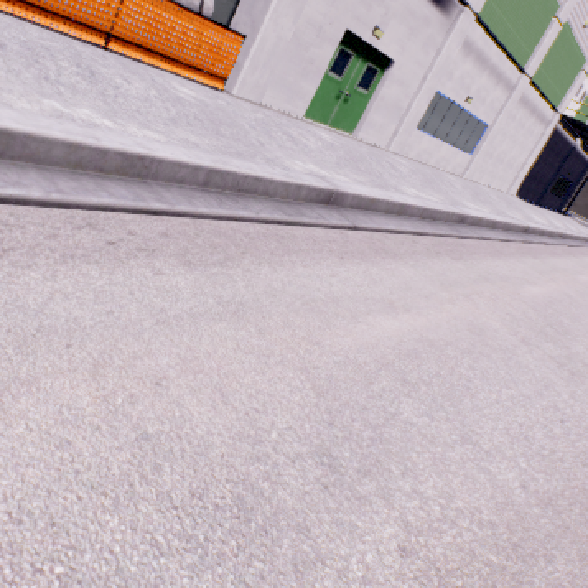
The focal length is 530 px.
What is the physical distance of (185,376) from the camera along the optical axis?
211 centimetres

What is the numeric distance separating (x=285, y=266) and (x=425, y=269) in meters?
2.31

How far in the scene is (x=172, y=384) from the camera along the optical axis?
203cm

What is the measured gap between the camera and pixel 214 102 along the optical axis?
364 inches

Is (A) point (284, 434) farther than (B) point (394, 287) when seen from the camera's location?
No

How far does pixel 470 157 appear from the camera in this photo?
23639mm

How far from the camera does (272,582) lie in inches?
61.7

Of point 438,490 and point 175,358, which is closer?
point 175,358

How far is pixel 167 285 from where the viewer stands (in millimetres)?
2643

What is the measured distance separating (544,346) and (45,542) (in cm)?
464

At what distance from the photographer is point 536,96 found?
2528cm

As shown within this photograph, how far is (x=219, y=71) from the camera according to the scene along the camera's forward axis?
1027 centimetres

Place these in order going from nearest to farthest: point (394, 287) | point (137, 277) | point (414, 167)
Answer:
point (137, 277) → point (394, 287) → point (414, 167)

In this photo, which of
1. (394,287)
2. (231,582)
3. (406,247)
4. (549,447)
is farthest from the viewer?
(406,247)

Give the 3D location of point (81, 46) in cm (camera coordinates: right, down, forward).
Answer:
(-331, -383, 745)

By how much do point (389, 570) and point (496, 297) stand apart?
15.0 ft

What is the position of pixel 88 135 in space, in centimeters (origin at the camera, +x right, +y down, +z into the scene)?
(-132, -101, 316)

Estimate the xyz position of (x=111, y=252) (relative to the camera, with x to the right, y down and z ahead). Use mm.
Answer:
(-942, -218, 2648)

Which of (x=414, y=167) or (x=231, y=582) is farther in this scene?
(x=414, y=167)

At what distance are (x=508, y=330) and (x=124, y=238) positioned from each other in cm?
356

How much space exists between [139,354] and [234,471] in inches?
22.9

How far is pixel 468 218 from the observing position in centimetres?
954

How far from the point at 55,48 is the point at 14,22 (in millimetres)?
975
